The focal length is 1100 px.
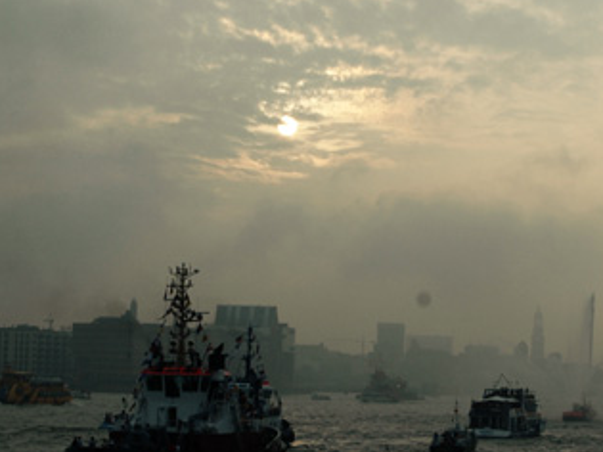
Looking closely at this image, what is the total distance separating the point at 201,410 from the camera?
72.5m

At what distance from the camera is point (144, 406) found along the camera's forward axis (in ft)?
242

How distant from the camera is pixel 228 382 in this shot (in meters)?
76.3

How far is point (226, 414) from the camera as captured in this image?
74418 mm

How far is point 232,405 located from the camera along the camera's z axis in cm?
7518
